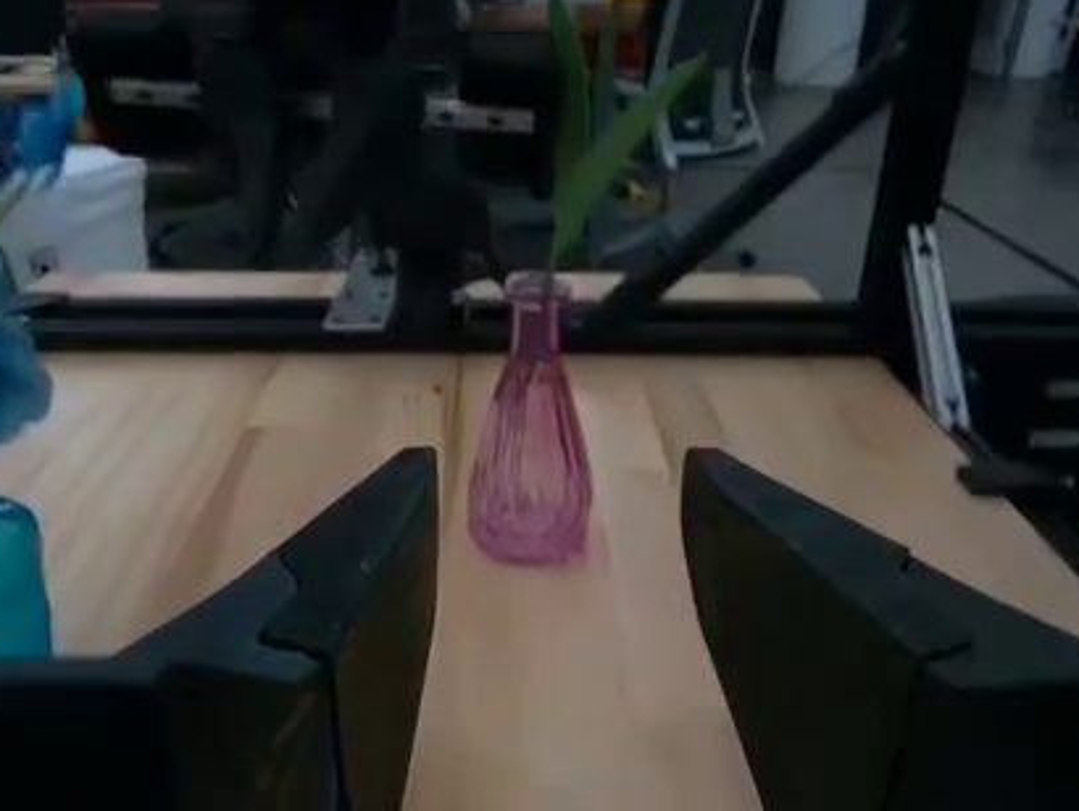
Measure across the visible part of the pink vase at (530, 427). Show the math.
Actual span ≈ 15.1 cm
Edges: (530, 272), (530, 564)
Apparent span = 564 − 272 = 292 px
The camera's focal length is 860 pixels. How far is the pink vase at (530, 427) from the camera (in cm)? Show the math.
Distance from the camera = focal length × actual span / apparent span = 860 × 15.1 / 292 = 44.5 cm
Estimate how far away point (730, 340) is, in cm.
67.6
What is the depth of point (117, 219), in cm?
229.0
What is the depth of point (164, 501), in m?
0.497
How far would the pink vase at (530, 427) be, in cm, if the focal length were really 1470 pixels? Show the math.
Distance from the camera = focal length × actual span / apparent span = 1470 × 15.1 / 292 = 76.0 cm
